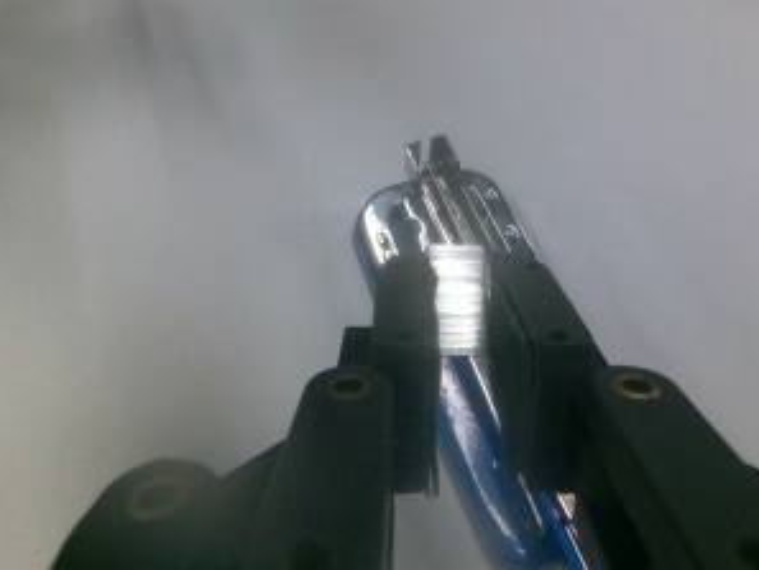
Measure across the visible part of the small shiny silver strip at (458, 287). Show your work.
Physical span ≈ 1.9 cm
Opposite edges: (458, 246), (458, 354)
Span in the image = 354 - 246 = 108 px
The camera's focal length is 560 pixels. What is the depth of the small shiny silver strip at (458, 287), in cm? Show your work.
Depth = focal length * physical span / span in the image = 560 * 1.9 / 108 = 9.9 cm
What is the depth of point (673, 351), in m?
0.188
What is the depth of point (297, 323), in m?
0.194
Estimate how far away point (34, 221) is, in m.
0.219
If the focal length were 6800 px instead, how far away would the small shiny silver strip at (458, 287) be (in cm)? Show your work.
Depth = focal length * physical span / span in the image = 6800 * 1.9 / 108 = 119.6 cm
